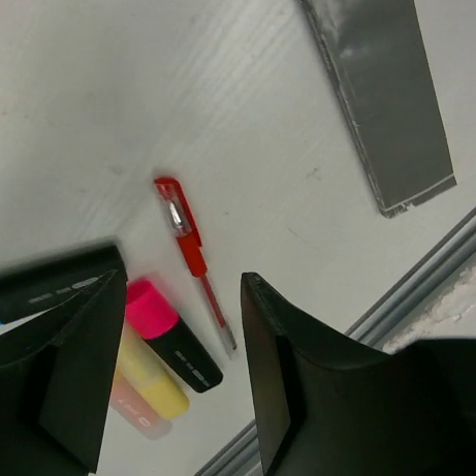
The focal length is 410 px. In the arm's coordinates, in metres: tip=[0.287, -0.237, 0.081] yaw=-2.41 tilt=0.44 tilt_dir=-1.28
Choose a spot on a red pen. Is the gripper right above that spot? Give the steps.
Red pen: pixel (182, 222)
Going straight down, the gripper lands at: (160, 202)
Error right in the picture ≈ 0.011 m
Error up in the picture ≈ -0.013 m
Picture right, in the arm's axes = (cos(yaw), sin(yaw)) = (cos(-2.41), sin(-2.41)) = (-0.744, -0.668)
Picture up, in the arm's axes = (-sin(yaw), cos(yaw)) = (0.668, -0.744)
Move = error right × picture right + error up × picture up = 0.011 × (-0.744, -0.668) + (-0.013) × (0.668, -0.744) = (-0.017, 0.002) m
Target = tip + move = (0.287, -0.237) + (-0.017, 0.002) = (0.270, -0.235) m
Length of the move = √((-0.017)² + 0.002²) = 0.017 m
Lined up (within 0.02 m)? 0.017 < 0.02, so yes
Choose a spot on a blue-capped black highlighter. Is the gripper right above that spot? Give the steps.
Blue-capped black highlighter: pixel (12, 295)
Going straight down, the gripper lands at: (160, 202)
Error right in the picture ≈ -0.081 m
Error up in the picture ≈ -0.042 m
Picture right, in the arm's axes = (cos(yaw), sin(yaw)) = (cos(-2.41), sin(-2.41)) = (-0.744, -0.668)
Picture up, in the arm's axes = (-sin(yaw), cos(yaw)) = (0.668, -0.744)
Move = error right × picture right + error up × picture up = -0.081 × (-0.744, -0.668) + (-0.042) × (0.668, -0.744) = (0.032, 0.085) m
Target = tip + move = (0.287, -0.237) + (0.032, 0.085) = (0.319, -0.152) m
Length of the move = √(0.032² + 0.085²) = 0.091 m
Lined up (within 0.02 m)? 0.091 ≥ 0.02, so no
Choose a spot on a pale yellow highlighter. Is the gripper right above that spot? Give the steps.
Pale yellow highlighter: pixel (140, 368)
Going straight down, the gripper lands at: (160, 202)
Error right in the picture ≈ -0.019 m
Error up in the picture ≈ -0.111 m
Picture right, in the arm's axes = (cos(yaw), sin(yaw)) = (cos(-2.41), sin(-2.41)) = (-0.744, -0.668)
Picture up, in the arm's axes = (-sin(yaw), cos(yaw)) = (0.668, -0.744)
Move = error right × picture right + error up × picture up = -0.019 × (-0.744, -0.668) + (-0.111) × (0.668, -0.744) = (-0.060, 0.095) m
Target = tip + move = (0.287, -0.237) + (-0.060, 0.095) = (0.227, -0.142) m
Length of the move = √((-0.060)² + 0.095²) = 0.112 m
Lined up (within 0.02 m)? 0.112 ≥ 0.02, so no
